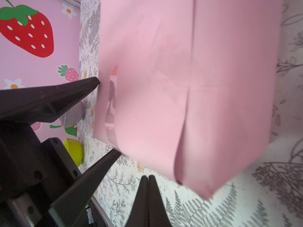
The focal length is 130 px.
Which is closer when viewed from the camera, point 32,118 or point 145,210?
point 145,210

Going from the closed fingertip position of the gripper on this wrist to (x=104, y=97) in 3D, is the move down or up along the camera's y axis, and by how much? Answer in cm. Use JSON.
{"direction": "up", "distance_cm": 6.2}

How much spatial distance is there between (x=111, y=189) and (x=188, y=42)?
31.4cm

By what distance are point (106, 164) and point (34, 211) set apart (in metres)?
0.057

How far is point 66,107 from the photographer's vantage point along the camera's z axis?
13.8 cm

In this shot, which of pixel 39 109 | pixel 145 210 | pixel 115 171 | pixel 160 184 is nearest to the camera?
pixel 145 210

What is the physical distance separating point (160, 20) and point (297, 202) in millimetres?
129

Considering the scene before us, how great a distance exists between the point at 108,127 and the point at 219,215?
121 millimetres

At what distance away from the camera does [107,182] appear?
0.979 feet

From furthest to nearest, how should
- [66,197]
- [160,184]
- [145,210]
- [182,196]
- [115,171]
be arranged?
[115,171] > [160,184] > [182,196] > [66,197] > [145,210]

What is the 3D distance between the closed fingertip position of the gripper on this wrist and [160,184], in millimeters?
87

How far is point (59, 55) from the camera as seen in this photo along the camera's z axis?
1.845 feet

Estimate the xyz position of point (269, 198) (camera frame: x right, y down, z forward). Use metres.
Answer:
(0.082, 0.056, 0.092)

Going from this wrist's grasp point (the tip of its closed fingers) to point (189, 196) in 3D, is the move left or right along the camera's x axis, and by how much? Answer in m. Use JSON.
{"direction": "right", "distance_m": 0.043}

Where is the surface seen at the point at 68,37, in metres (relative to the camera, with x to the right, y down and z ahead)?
(-0.393, -0.338, 0.586)

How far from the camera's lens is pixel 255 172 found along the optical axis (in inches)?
3.86

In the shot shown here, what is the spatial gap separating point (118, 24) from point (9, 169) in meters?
0.125

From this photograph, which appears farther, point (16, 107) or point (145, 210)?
point (16, 107)

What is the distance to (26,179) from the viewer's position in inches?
3.43

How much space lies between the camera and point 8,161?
0.279ft

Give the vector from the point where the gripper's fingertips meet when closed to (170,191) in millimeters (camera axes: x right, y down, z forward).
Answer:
(26, 40, 62)

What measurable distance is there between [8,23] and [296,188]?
32.13 inches

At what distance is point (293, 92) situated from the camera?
8.4cm

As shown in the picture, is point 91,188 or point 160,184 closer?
point 91,188

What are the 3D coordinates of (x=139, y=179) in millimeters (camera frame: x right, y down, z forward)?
(-19, 97, 205)

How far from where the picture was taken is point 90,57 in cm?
42.9

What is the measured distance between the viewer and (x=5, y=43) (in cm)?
45.4
